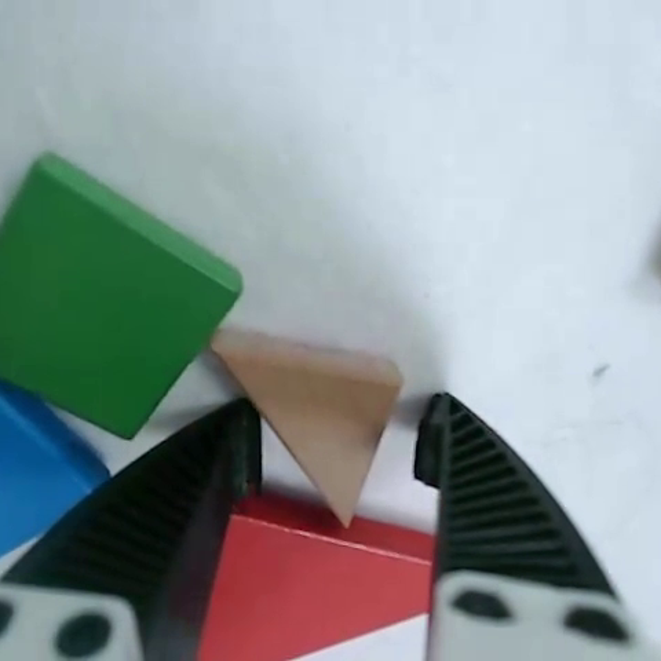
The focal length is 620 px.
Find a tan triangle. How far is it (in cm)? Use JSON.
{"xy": [316, 408], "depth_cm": 13.0}
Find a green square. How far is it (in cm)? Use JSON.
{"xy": [86, 316], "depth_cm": 11.7}
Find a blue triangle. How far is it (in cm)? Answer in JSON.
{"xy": [14, 464], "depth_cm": 13.3}
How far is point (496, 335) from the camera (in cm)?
13.3
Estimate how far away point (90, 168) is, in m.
0.112
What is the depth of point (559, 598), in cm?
7.7
